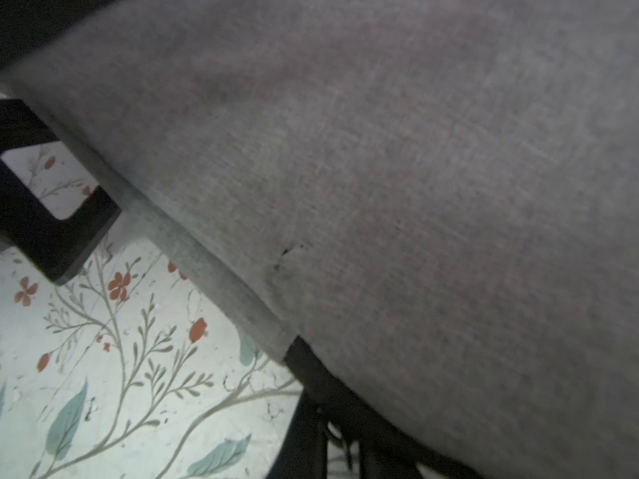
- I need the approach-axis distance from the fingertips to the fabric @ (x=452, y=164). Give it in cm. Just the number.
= 0.8
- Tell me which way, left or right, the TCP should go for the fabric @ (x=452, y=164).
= right
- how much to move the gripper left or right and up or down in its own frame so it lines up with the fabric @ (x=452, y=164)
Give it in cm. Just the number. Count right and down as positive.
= [2.7, -7.0]
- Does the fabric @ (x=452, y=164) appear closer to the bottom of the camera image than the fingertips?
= no
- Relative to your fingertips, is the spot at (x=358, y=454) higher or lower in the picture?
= lower
